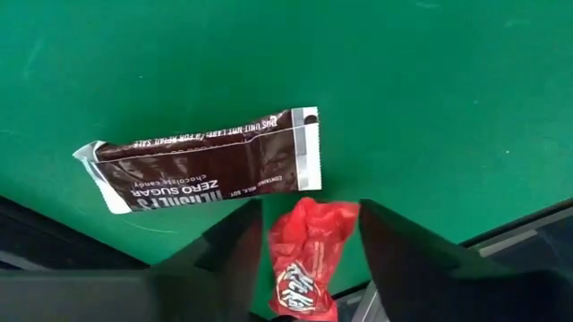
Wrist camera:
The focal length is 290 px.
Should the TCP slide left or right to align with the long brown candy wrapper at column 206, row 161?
left
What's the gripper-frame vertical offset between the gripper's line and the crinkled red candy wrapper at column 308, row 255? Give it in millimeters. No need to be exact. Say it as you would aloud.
twelve millimetres down
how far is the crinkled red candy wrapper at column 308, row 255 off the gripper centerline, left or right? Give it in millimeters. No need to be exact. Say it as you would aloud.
three millimetres to the left
